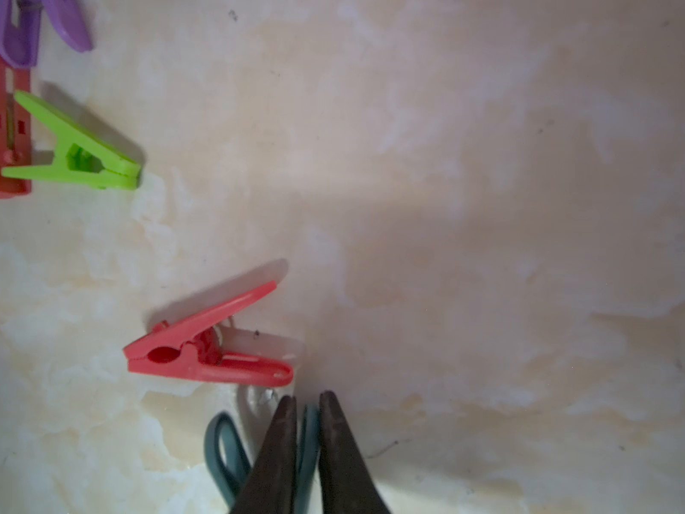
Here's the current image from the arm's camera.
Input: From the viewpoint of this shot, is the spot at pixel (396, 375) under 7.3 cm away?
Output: no
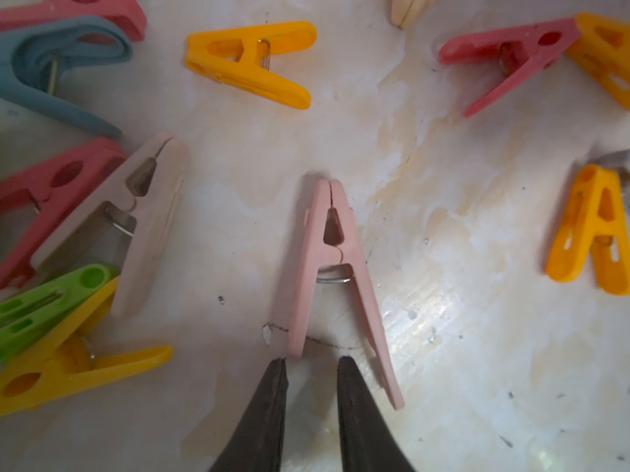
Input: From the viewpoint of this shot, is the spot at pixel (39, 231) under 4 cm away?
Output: no
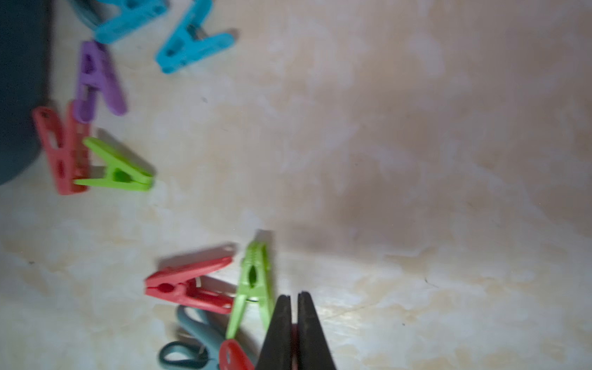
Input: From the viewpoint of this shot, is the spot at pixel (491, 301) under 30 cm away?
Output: yes
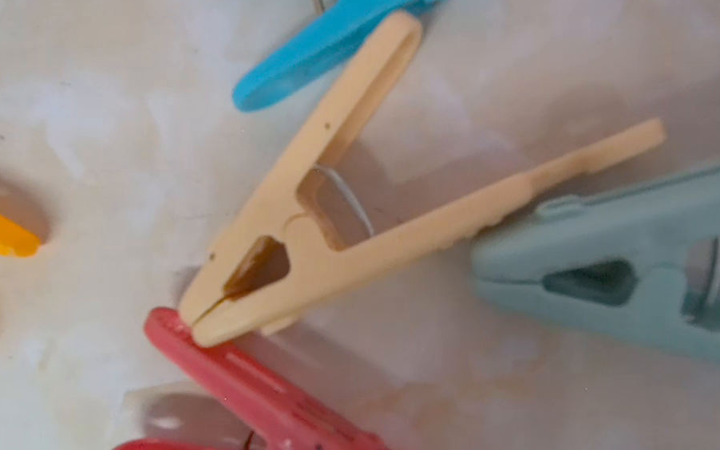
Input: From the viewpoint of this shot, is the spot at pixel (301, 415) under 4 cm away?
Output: no
